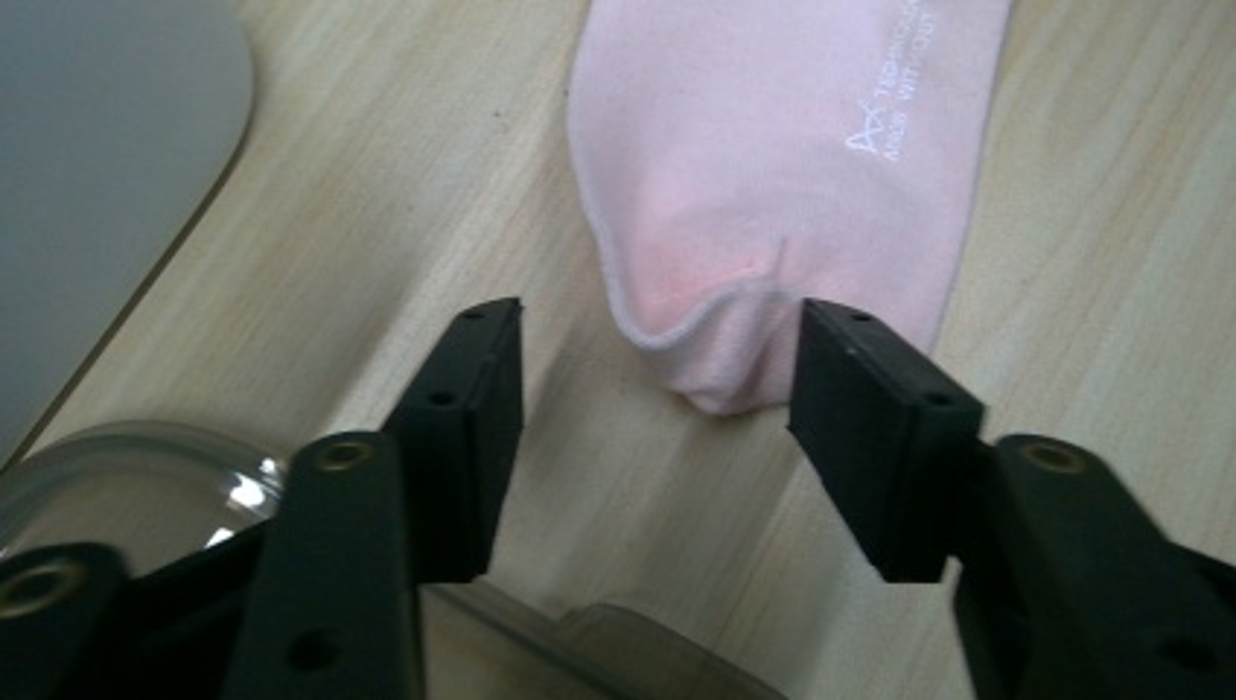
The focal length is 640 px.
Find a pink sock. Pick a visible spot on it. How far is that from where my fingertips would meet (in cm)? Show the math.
Where the fingertips would meet: pixel (674, 361), depth ≈ 11.2 cm
Pink sock: pixel (773, 121), depth ≈ 12.3 cm
Forward = object depth − fingertip depth = 12.3 − 11.2 = 1.1 cm
Right of the fingertips ≈ 2.0 cm
Down from the fingertips ≈ -4.6 cm
Total distance = √(forward² + right² + down²) = √(1.1² + 2.0² + (-4.6)²) = 5.1 cm
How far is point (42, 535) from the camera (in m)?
0.107
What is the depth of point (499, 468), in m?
0.081
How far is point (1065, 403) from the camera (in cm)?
11.4
